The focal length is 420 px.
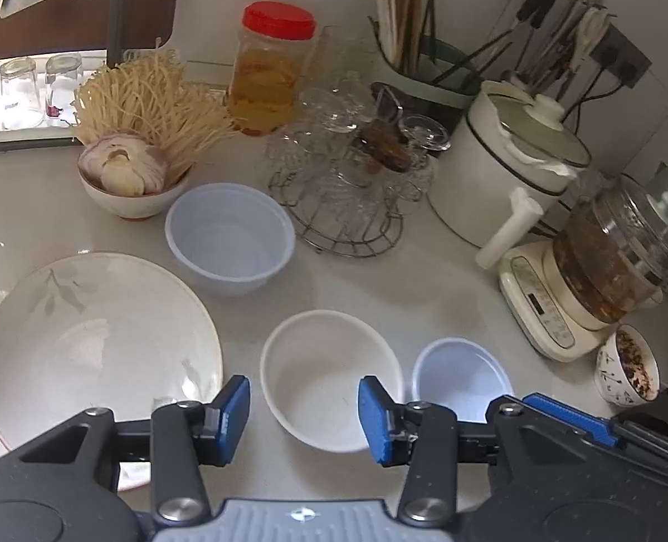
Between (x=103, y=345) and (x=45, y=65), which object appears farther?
(x=45, y=65)

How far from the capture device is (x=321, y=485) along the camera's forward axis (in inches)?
12.05

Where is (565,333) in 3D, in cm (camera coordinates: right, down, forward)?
(30.1, 7.6, 47.6)

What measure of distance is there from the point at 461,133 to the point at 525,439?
486 mm

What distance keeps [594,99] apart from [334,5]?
587 millimetres

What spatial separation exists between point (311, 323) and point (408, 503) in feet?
0.939

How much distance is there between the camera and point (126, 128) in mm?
342

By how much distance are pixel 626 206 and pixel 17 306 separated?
2.043 feet

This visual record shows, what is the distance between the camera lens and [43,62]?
367 millimetres

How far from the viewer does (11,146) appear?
0.376 m

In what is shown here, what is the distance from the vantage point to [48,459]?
6.6cm

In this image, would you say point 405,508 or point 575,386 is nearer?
point 405,508

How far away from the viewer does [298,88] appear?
52.2 cm

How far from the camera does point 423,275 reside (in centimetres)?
48.9

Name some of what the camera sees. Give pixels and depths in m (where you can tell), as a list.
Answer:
- small white bowl [330, 379]: 0.363 m
- small pale blue bowl [461, 379]: 0.405 m
- bigger pale blue bowl [231, 237]: 0.421 m
- cup [625, 368]
- glass kettle [623, 251]
- large white plate [100, 340]: 0.297 m

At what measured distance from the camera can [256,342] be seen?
363 millimetres

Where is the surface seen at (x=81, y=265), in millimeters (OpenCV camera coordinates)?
(-200, -7, 288)

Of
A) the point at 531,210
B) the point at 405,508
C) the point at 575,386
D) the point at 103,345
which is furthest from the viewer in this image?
the point at 575,386
